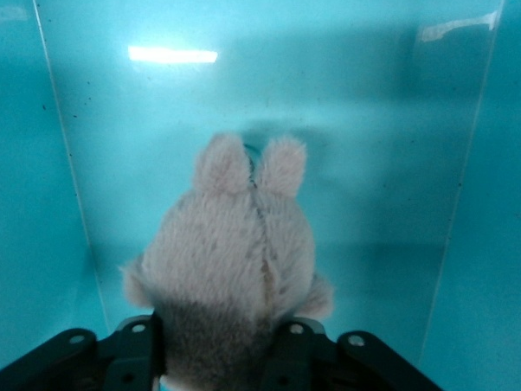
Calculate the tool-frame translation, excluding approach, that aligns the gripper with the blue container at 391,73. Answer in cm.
The gripper should go 8.0cm right and 11.7cm up.

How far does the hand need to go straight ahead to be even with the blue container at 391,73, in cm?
That'd be 0.8cm.

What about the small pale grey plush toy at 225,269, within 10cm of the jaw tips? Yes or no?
Yes.

